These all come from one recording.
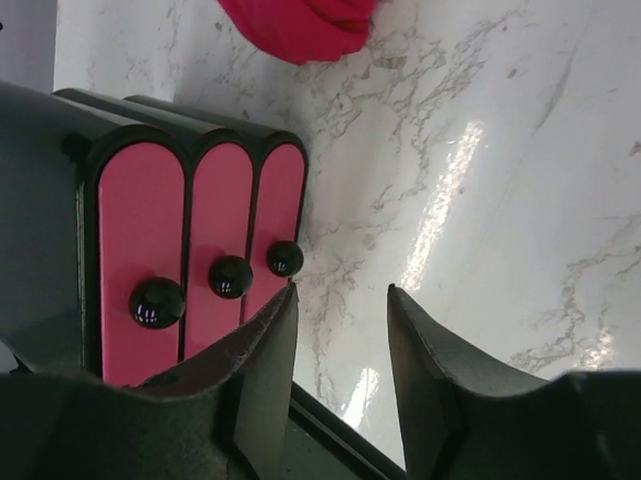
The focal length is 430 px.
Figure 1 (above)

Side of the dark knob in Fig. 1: left.
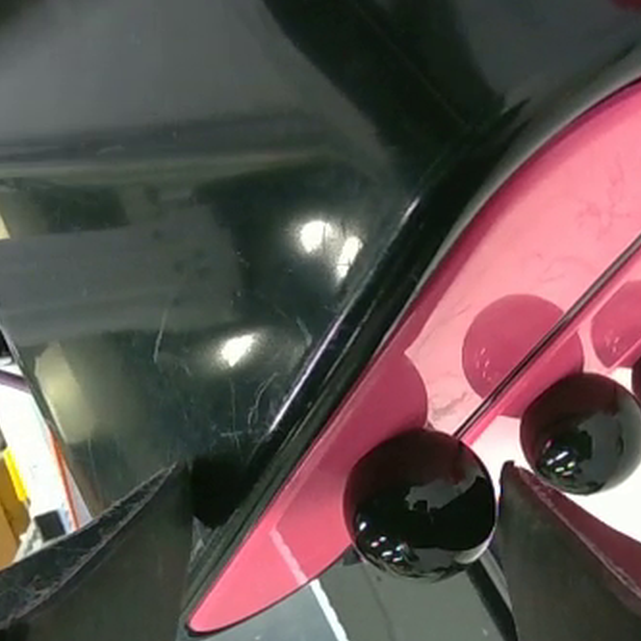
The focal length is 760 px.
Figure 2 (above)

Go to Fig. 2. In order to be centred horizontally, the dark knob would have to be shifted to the left.
